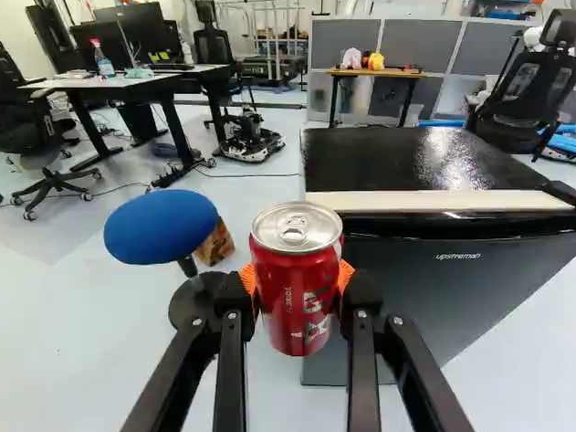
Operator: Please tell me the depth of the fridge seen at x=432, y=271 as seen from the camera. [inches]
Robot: 14 in
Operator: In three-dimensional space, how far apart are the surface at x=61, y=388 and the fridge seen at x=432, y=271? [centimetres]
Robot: 129 cm
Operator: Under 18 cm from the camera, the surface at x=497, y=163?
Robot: no
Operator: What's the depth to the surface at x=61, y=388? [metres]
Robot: 0.77 m
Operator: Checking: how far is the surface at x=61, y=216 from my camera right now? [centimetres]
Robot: 166 cm
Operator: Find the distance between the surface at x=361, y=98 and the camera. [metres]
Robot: 2.98 m
